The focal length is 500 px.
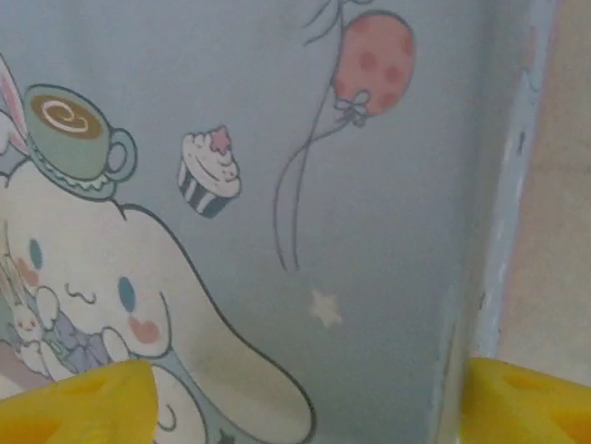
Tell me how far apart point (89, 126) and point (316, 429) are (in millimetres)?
76

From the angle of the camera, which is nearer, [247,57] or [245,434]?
[247,57]

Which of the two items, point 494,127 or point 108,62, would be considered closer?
point 494,127

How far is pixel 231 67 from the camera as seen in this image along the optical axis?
0.082 meters

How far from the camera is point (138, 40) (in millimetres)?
91

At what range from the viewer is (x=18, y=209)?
0.130 metres

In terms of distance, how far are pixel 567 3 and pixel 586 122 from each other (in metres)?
0.028

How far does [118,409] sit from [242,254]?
0.106 feet

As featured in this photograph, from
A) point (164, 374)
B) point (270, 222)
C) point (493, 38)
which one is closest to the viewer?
point (493, 38)

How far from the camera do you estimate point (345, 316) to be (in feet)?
0.271

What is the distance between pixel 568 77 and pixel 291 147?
0.078 m

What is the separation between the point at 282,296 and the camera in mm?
89

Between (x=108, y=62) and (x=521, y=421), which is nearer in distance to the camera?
(x=521, y=421)

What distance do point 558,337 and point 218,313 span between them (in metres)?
0.092

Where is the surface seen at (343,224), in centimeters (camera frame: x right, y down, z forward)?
(0.8, 0.0, 7.9)

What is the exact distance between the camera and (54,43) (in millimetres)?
104

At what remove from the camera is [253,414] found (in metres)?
0.101

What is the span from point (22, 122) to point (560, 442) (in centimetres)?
12.5

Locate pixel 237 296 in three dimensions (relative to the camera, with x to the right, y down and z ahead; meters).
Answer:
(-0.011, 0.014, 0.095)

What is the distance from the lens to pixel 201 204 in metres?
0.094

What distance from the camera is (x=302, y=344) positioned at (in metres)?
0.090

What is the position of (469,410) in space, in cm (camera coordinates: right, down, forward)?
(3.0, 3.3, 8.7)

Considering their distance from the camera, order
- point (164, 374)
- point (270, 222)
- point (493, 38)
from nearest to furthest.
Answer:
point (493, 38) < point (270, 222) < point (164, 374)
